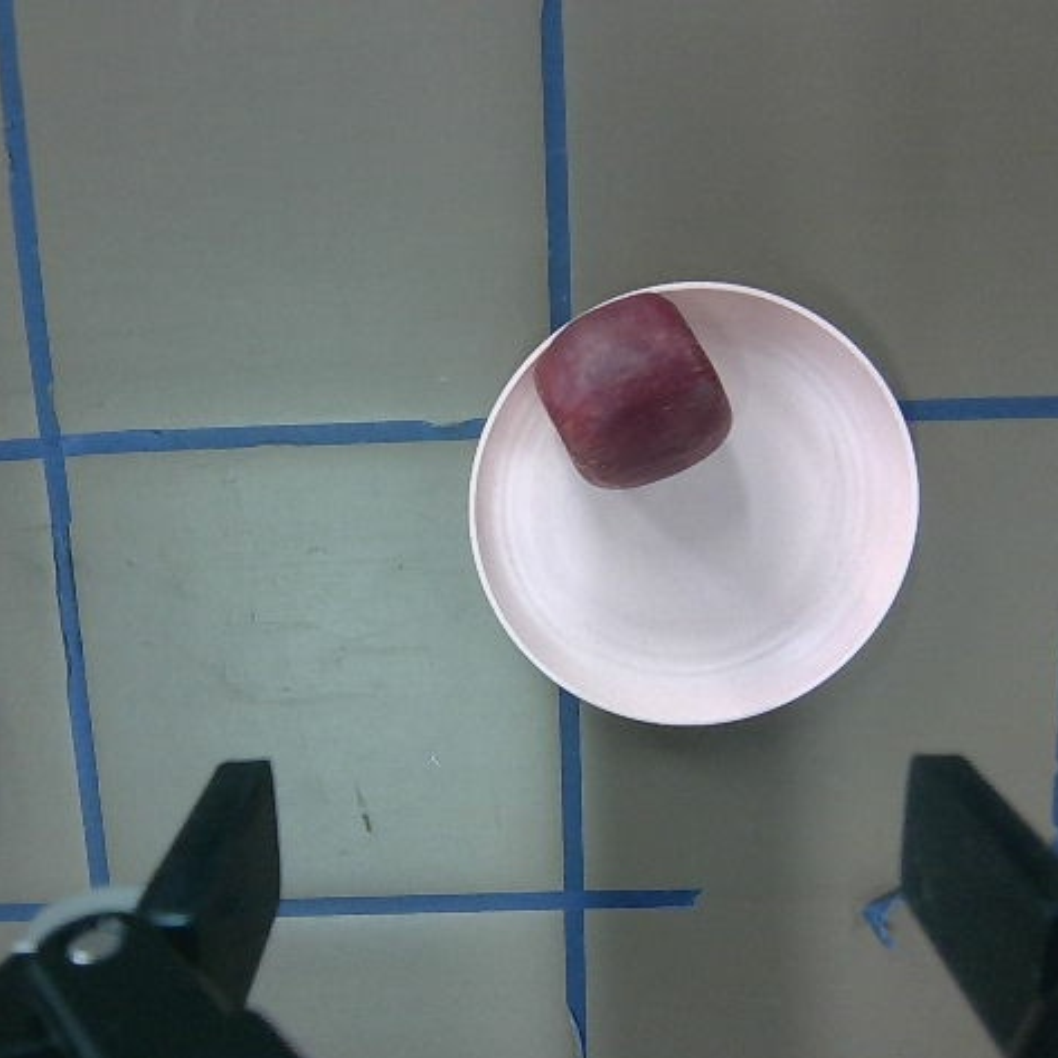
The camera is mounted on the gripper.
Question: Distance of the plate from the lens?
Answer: It's 49 centimeters away.

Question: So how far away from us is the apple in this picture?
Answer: Around 40 centimeters.

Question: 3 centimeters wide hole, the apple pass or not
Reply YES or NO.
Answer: NO

